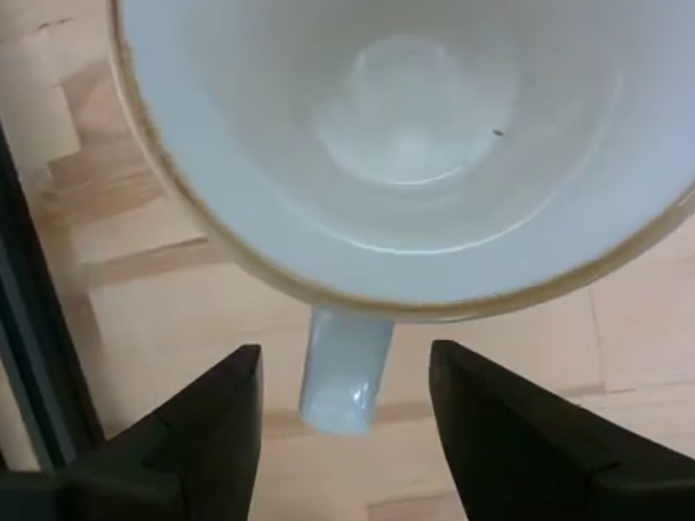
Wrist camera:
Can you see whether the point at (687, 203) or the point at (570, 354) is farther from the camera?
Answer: The point at (570, 354)
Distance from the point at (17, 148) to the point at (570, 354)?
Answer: Approx. 236 millimeters
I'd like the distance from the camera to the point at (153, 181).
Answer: Approx. 213 millimeters
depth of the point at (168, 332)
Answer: Approx. 228 millimeters
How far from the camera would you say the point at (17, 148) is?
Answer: Approx. 215 millimeters
